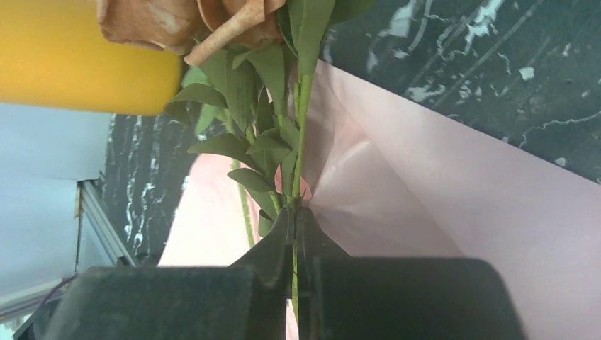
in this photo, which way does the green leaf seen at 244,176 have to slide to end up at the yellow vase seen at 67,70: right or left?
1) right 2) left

2) left

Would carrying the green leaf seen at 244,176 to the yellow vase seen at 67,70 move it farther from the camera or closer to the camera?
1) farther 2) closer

1) farther

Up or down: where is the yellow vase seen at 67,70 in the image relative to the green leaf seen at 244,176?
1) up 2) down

1) up

